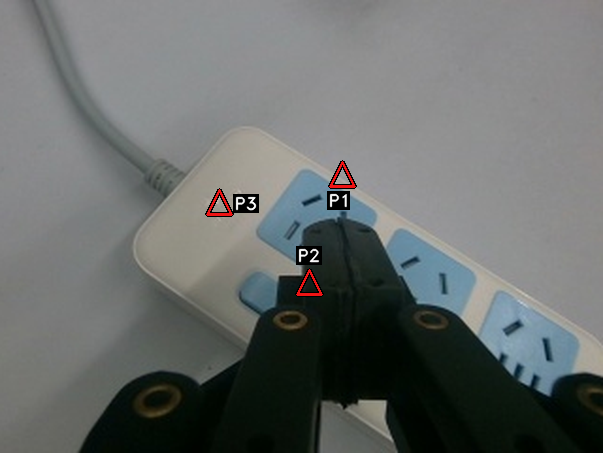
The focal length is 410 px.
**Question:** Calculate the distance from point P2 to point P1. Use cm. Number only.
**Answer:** 12.1

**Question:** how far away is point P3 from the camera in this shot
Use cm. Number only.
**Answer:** 14.7

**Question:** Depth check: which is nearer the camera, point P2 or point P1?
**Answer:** point P2

